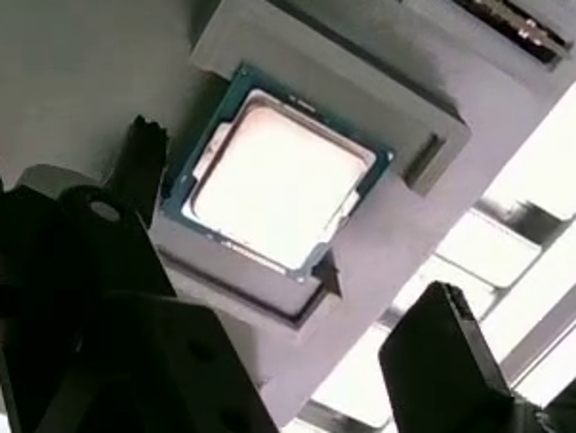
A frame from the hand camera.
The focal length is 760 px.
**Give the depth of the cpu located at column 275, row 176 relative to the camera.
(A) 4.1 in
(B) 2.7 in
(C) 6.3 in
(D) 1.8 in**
C

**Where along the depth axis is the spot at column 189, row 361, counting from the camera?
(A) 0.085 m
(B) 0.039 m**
A

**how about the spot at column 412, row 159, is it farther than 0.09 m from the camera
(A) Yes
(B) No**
A

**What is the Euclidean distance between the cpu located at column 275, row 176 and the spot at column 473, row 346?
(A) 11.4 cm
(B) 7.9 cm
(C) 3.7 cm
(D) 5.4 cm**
D

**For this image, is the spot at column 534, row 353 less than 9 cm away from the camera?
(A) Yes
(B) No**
B

